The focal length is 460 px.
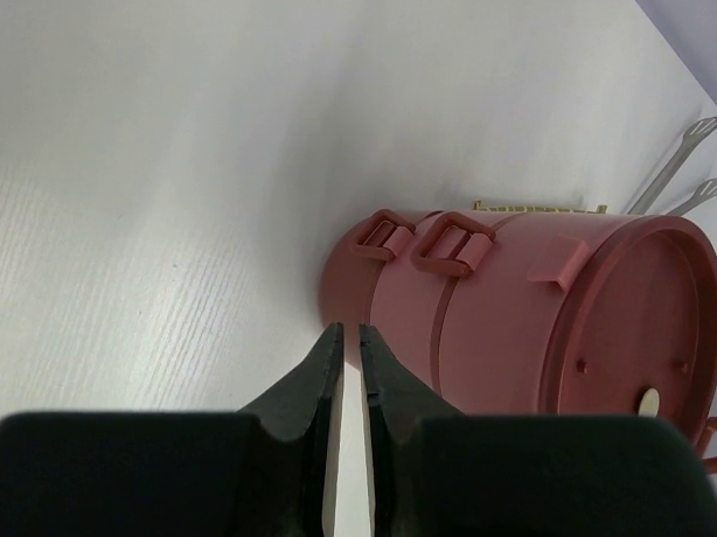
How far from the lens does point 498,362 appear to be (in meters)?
0.191

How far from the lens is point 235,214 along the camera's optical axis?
0.335 meters

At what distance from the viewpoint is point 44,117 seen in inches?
10.71

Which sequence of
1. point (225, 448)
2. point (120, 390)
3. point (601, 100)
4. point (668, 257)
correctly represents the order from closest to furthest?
point (225, 448) → point (668, 257) → point (120, 390) → point (601, 100)

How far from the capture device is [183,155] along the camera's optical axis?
313 millimetres

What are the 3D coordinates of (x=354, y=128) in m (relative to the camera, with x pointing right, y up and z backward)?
(-0.003, 0.114, -0.375)

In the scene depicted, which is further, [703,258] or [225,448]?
[703,258]

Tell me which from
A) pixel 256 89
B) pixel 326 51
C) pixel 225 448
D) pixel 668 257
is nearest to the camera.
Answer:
pixel 225 448

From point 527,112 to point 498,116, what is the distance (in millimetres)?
42

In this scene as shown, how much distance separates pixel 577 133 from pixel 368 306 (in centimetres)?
37.8

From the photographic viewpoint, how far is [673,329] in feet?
0.765

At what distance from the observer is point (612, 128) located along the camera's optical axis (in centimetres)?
54.6

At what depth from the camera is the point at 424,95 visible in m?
0.405

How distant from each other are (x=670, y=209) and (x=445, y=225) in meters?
0.565

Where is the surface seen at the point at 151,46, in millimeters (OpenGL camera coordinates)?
(-134, 144, -295)

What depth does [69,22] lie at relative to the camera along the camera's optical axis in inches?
10.73

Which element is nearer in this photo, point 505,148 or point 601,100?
point 505,148

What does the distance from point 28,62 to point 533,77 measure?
432mm

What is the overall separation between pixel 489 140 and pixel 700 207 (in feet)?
1.465

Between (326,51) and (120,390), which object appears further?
(326,51)

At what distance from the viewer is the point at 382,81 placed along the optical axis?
0.383 m

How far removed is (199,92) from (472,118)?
25.1cm

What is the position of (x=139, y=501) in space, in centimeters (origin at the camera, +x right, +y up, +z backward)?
(-1.5, -1.6, -3.0)
